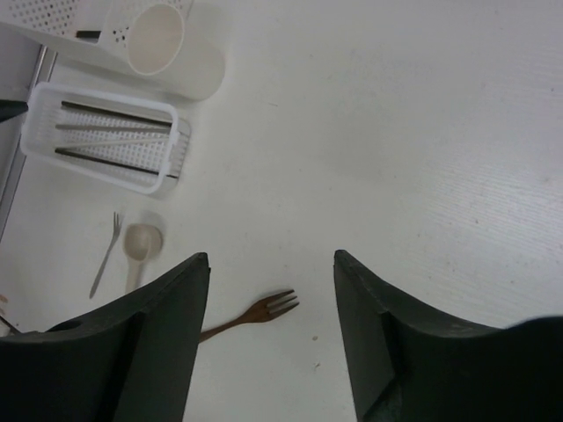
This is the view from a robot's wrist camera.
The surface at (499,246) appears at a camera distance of 11.5in.
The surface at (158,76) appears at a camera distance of 13.8in.
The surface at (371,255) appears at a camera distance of 13.1in.
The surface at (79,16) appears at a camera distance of 20.1in.
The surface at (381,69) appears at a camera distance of 13.5in.
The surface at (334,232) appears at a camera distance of 13.7in.
